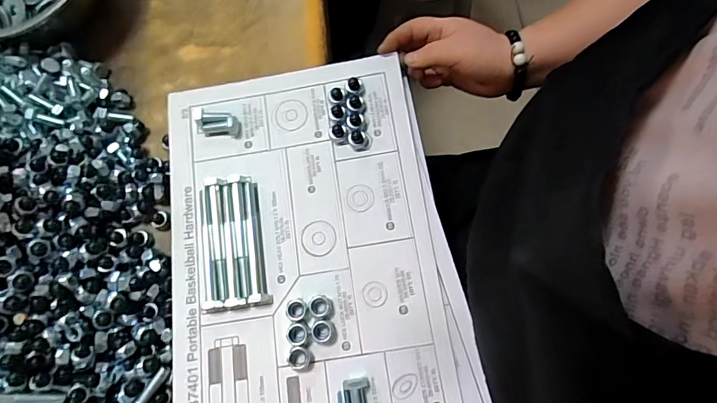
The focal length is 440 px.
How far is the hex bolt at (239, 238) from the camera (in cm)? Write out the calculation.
Endpoints: (238, 175), (242, 299)
True size ~ 10.7 cm
Apparent size = sqrt((242 - 238)**2 + (299 - 175)**2) = 124 px
Distance from the camera = focal length * true size / apparent size = 440 * 10.7 / 124 = 38.0 cm
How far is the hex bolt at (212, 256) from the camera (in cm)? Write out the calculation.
Endpoints: (212, 185), (212, 311)
True size ~ 10.9 cm
Apparent size = 311 - 185 = 126 px
Distance from the camera = focal length * true size / apparent size = 440 * 10.9 / 126 = 38.1 cm
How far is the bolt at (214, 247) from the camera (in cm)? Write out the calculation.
Endpoints: (213, 178), (217, 301)
True size ~ 10.5 cm
Apparent size = sqrt((217 - 213)**2 + (301 - 178)**2) = 123 px
Distance from the camera = focal length * true size / apparent size = 440 * 10.5 / 123 = 37.6 cm
